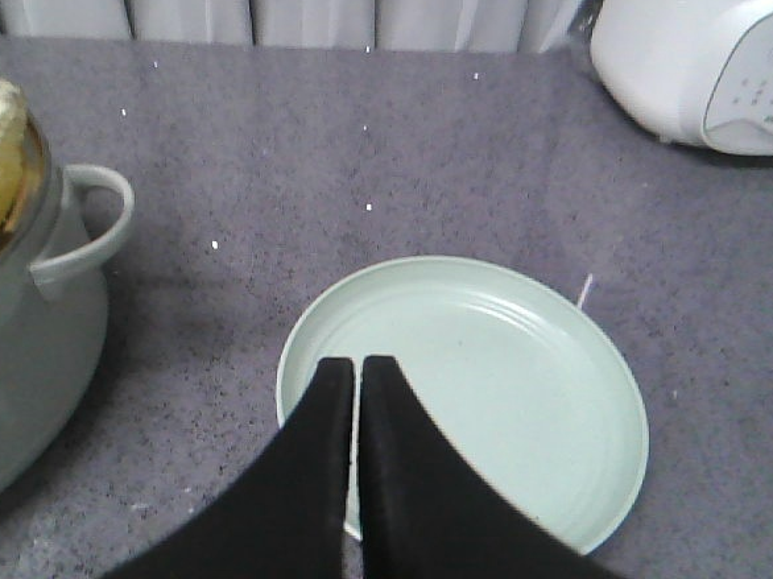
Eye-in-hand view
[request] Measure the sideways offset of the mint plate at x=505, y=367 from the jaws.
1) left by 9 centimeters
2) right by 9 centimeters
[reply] 2
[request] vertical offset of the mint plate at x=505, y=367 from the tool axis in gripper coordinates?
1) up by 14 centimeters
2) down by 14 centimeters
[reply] 2
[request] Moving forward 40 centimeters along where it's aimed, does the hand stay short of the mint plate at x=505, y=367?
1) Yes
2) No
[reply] 2
